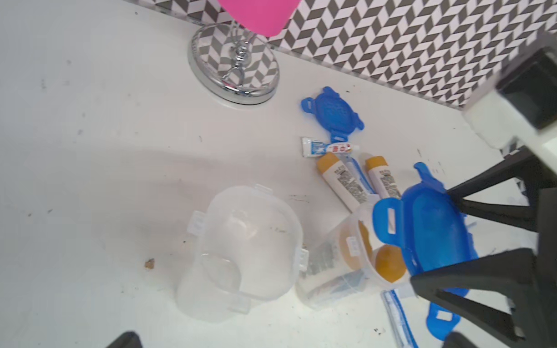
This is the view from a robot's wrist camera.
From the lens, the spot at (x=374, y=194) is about 48.1 cm away.
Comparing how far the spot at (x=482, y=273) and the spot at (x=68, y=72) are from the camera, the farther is the spot at (x=68, y=72).
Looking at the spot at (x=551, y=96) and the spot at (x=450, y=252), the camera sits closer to the spot at (x=551, y=96).
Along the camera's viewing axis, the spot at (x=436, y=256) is 22.9 cm out.
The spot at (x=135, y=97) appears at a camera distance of 39.8 cm.
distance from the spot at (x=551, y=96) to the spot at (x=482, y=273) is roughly 9.3 cm
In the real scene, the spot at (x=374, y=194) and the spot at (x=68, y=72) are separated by 44.9 cm, point to point.
